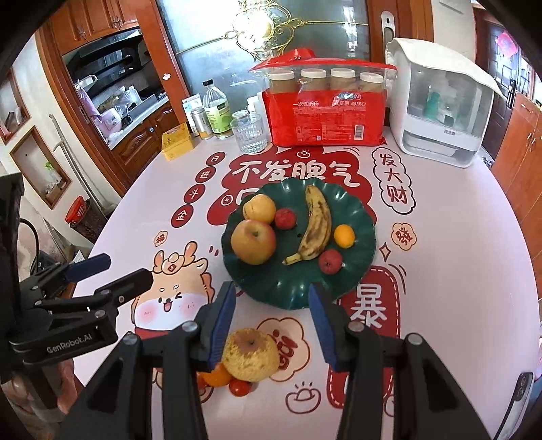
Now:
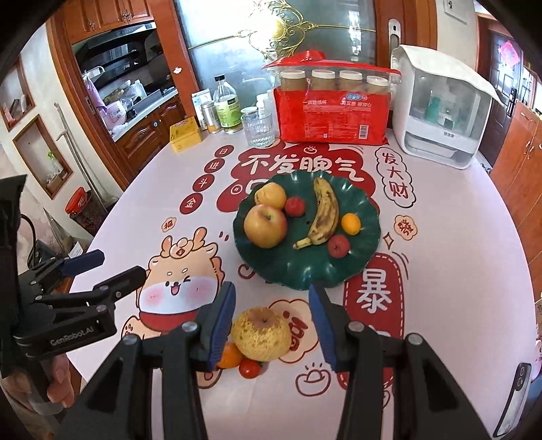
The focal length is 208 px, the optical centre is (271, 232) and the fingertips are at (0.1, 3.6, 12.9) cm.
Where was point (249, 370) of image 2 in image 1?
[239, 389]
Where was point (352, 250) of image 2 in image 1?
[346, 263]
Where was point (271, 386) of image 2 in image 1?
[261, 404]
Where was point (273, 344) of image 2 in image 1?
[259, 368]
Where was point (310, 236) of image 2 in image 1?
[300, 252]
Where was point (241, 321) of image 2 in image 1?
[227, 343]
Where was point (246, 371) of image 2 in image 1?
[236, 390]
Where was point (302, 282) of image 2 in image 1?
[290, 301]
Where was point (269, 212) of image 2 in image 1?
[256, 227]
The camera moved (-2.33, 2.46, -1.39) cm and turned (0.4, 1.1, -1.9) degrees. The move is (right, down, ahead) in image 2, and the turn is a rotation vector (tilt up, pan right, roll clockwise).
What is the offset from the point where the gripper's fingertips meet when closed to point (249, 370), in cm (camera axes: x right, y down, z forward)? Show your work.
Same point in image 1: (239, 389)
Lens distortion: too large to triangulate
Depth ≈ 20.8 cm
Right of the camera ≈ -2.7 cm
Down from the camera ≈ 16.6 cm
From the fingertips = (right, down, depth) - fingertips = (-2.7, 16.6, 20.8) - (0.1, 3.6, 12.9) = (-2.8, 13.0, 7.9) cm
Between the fingers? no
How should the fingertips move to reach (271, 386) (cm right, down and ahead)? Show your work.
Same point in image 1: (261, 404)
Lens distortion: too large to triangulate
Depth ≈ 21.1 cm
Right of the camera ≈ -0.1 cm
Down from the camera ≈ 19.6 cm
From the fingertips = (right, down, depth) - fingertips = (-0.1, 19.6, 21.1) - (0.1, 3.6, 12.9) = (-0.2, 16.0, 8.2) cm
Between the fingers? no
